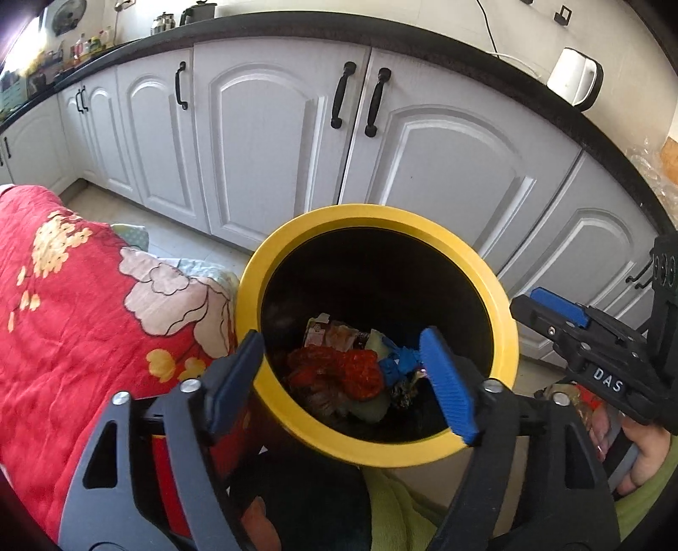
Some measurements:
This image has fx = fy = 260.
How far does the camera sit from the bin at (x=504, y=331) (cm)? Roughly 22.3 cm.
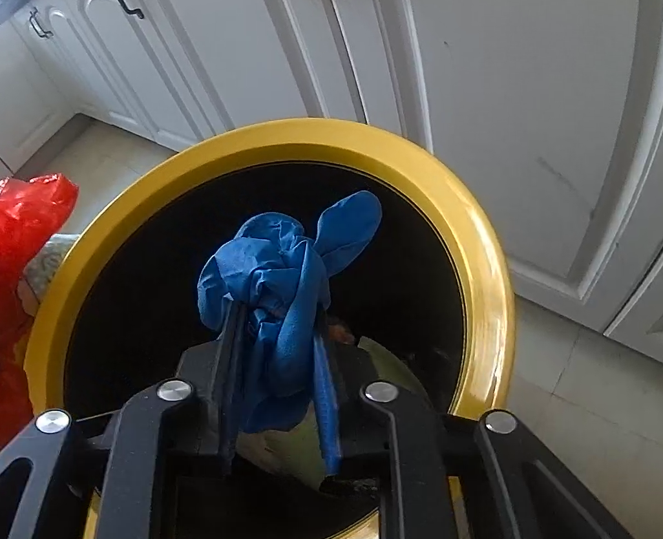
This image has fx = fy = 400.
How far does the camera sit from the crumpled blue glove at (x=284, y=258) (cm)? Roughly 11.9 cm.
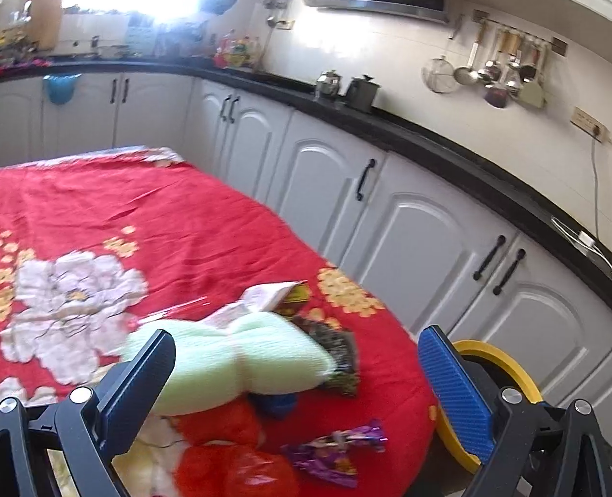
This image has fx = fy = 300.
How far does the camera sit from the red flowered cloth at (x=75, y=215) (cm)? Roughly 32.0 cm.
